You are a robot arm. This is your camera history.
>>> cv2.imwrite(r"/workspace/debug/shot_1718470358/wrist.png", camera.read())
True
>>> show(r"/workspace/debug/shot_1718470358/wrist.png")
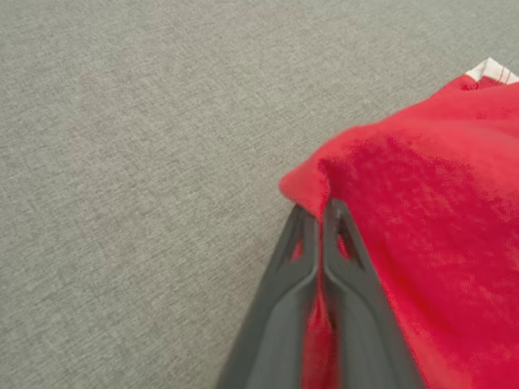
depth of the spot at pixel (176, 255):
16.1 cm
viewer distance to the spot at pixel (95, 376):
13.6 cm
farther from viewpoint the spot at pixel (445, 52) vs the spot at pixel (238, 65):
The spot at pixel (445, 52)
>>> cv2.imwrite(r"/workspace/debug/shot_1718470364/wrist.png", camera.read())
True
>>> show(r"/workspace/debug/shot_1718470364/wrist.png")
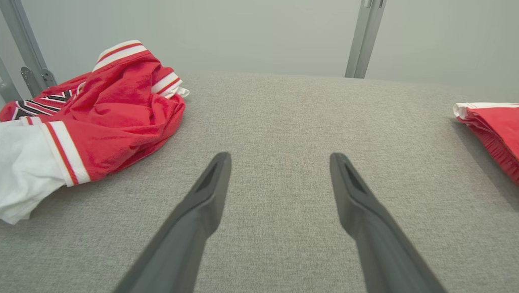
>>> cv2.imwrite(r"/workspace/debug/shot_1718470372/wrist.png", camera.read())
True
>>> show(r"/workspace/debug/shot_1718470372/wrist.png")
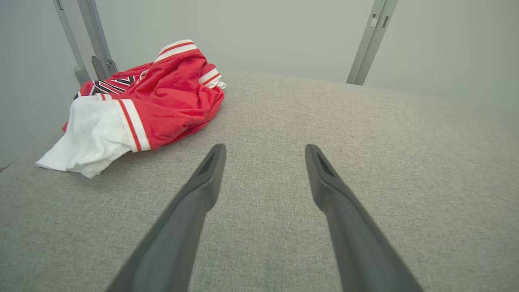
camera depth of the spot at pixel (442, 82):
76.3 cm
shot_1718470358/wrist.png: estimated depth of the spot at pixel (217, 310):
15.1 cm
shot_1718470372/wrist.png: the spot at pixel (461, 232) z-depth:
18.1 cm
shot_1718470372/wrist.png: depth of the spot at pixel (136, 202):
17.6 cm
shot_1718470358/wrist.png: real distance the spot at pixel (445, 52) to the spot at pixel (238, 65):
15.3 cm
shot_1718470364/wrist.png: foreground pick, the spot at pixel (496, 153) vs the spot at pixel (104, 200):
The spot at pixel (104, 200)
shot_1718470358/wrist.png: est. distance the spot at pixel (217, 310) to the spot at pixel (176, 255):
2.7 cm
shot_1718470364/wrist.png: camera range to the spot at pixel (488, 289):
16.4 cm
